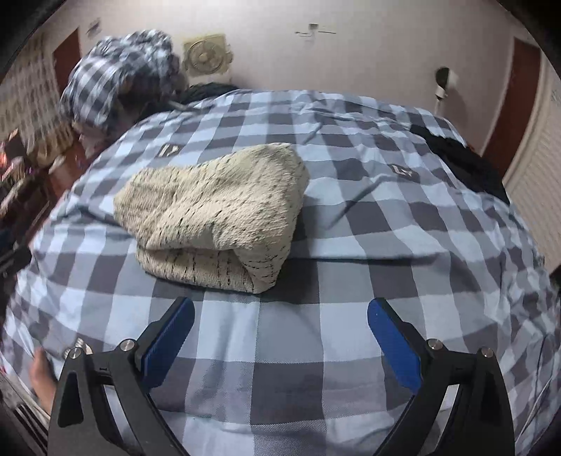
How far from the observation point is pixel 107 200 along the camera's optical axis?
0.36 m

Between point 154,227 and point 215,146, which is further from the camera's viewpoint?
point 215,146

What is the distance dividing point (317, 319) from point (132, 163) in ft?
1.93

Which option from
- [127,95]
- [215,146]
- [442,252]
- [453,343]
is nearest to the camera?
[453,343]

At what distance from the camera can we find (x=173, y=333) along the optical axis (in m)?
0.08

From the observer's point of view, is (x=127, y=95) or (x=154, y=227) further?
(x=127, y=95)

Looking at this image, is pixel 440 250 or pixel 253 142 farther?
pixel 253 142

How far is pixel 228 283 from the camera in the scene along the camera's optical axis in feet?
0.78

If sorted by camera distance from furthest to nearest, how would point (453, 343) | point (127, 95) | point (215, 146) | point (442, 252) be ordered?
point (127, 95), point (215, 146), point (442, 252), point (453, 343)

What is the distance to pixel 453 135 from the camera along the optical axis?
61.3cm

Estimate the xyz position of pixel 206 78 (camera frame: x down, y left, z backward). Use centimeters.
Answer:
(-136.6, 63.9, -138.7)

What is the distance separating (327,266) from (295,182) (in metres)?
0.11

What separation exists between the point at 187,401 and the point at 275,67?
2.12 meters

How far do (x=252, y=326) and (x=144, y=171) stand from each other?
0.26m

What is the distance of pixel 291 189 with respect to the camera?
0.754 feet

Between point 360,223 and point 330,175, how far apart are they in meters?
0.13

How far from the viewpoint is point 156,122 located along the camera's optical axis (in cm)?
65.6

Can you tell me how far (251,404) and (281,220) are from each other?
19.0 cm

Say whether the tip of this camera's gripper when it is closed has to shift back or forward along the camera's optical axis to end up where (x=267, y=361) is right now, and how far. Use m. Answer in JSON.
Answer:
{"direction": "forward", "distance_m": 0.071}

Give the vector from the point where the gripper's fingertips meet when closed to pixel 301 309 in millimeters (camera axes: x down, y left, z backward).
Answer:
(45, -22, -109)

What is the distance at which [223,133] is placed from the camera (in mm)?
533

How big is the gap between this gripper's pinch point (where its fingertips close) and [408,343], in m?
0.08

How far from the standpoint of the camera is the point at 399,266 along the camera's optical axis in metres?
0.27

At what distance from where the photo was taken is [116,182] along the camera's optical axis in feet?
1.33

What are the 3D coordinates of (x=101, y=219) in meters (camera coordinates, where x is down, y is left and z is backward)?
(-0.040, 0.355, -0.316)

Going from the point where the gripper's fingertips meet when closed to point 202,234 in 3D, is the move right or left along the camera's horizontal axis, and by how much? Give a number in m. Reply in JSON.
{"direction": "left", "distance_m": 0.075}

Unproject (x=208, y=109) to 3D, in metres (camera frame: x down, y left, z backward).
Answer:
(-0.494, 0.280, -0.682)
